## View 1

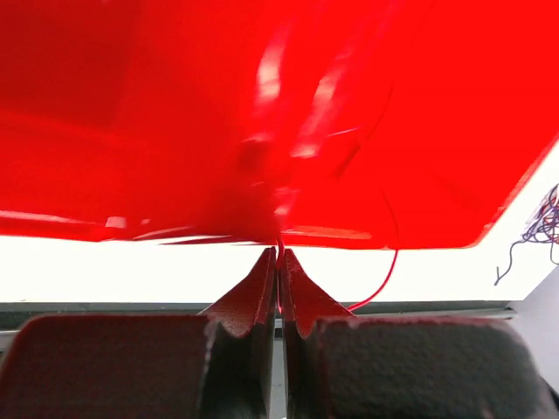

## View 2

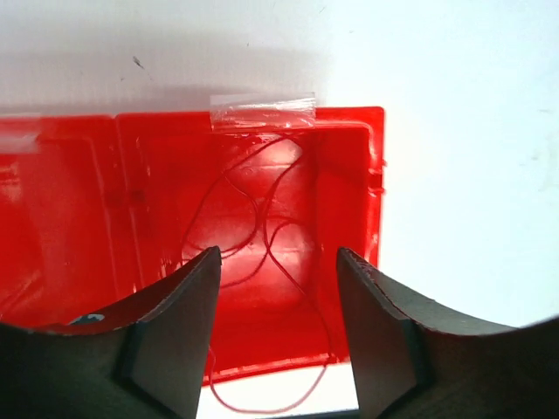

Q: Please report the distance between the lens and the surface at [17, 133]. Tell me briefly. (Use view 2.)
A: 0.130m, roughly.
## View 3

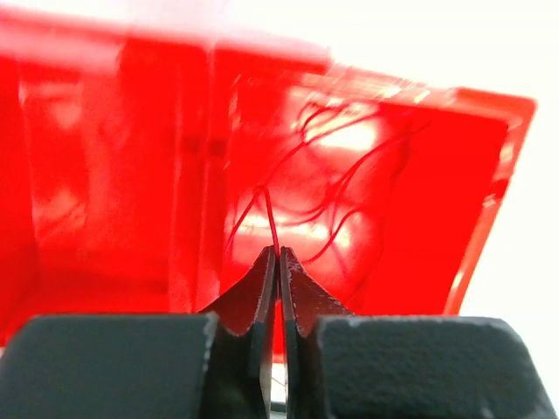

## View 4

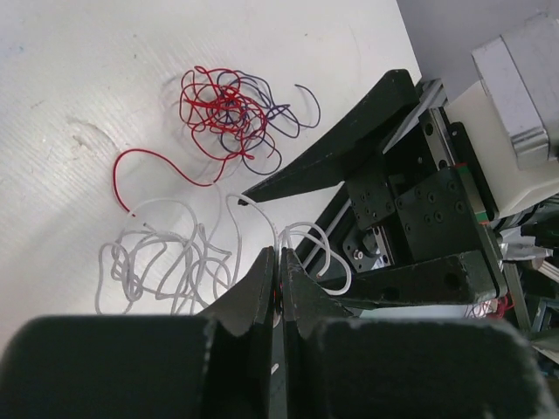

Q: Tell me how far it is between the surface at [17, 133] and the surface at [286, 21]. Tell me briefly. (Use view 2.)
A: Around 0.161m.
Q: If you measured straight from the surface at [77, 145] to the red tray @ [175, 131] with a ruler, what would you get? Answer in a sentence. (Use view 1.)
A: I get 0.034m.
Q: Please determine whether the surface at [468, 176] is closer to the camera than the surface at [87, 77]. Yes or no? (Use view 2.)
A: No.
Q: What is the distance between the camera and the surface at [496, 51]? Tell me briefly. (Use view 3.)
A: Approximately 0.188m.
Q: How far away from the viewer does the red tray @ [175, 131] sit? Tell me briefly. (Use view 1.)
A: About 0.131m.
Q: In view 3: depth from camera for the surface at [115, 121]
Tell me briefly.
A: 0.189m or so.
